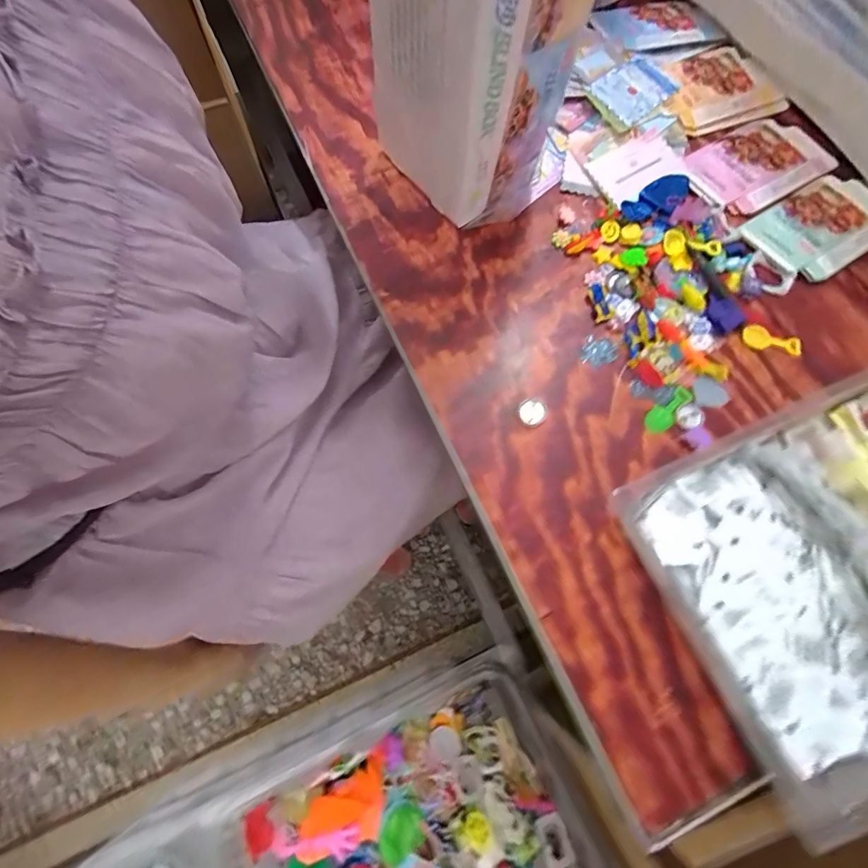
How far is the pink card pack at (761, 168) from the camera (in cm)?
45.1
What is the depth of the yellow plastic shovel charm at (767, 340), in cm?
38.9
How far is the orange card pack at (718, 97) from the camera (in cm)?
47.7
